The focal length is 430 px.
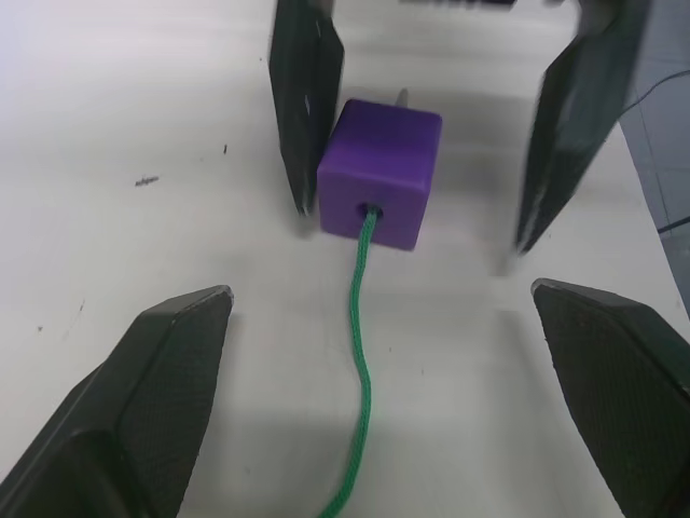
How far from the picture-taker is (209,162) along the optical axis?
142 millimetres

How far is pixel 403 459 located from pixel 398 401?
0.013 meters

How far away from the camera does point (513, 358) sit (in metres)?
0.107

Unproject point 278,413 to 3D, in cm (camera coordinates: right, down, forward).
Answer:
(-1.6, 3.7, 10.0)

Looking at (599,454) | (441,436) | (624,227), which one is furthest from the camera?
(624,227)

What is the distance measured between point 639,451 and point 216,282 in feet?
0.326

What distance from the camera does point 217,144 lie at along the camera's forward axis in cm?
14.6

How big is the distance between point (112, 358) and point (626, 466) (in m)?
0.083

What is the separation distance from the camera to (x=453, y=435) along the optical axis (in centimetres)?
9.7

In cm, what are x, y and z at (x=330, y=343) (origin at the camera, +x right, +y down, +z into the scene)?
(-0.4, 2.2, 10.9)

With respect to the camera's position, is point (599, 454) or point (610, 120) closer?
point (599, 454)

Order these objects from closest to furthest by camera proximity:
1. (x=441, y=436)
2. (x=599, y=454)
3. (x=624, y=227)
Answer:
(x=599, y=454) → (x=441, y=436) → (x=624, y=227)

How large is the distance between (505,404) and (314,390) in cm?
4.6

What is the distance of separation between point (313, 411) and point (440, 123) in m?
0.084

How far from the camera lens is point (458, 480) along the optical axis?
9.2 centimetres

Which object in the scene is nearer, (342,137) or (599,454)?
(599,454)

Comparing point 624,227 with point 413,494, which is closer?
point 413,494

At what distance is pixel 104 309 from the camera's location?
113 mm

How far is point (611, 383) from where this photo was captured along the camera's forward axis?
0.071 meters

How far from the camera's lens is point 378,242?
0.407 feet

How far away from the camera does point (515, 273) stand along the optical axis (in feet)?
0.393

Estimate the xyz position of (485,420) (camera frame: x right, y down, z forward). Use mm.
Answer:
(33, 38, 99)

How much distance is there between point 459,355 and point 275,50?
0.302 ft
